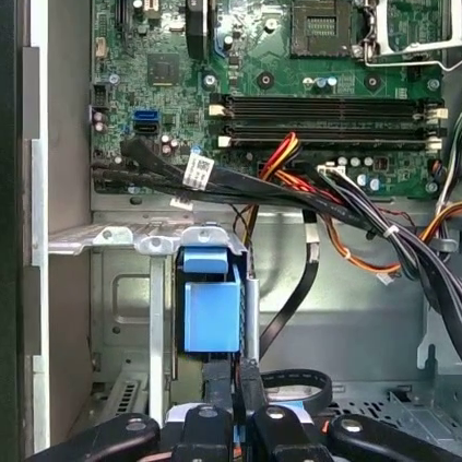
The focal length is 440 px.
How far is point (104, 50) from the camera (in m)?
0.294
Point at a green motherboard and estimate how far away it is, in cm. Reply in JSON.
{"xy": [294, 36], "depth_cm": 29.8}
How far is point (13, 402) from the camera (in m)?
0.146
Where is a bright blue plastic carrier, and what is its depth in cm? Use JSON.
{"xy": [212, 308], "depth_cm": 16.3}
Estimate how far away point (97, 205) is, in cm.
31.0
